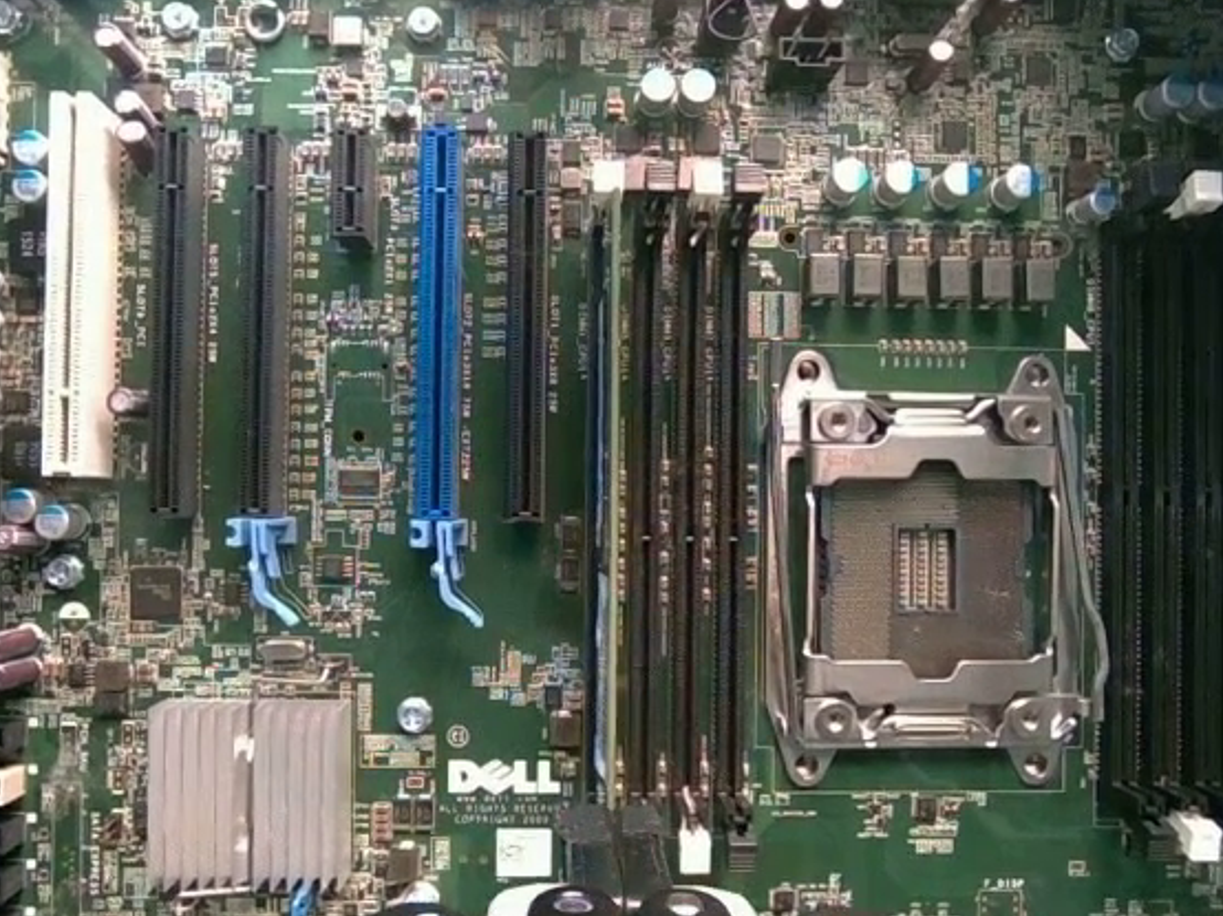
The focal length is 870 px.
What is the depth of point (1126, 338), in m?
0.210
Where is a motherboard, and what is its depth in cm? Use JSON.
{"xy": [628, 387], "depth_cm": 20.8}
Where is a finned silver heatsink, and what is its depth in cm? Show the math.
Position in the image: (250, 775)
Edges: (149, 795), (352, 795)
Apparent span = 352 - 149 = 203 px
Physical span: about 4.5 cm
Depth = focal length * physical span / apparent span = 870 * 4.5 / 203 = 19.3 cm
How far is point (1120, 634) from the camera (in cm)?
20.7
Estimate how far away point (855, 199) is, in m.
0.212
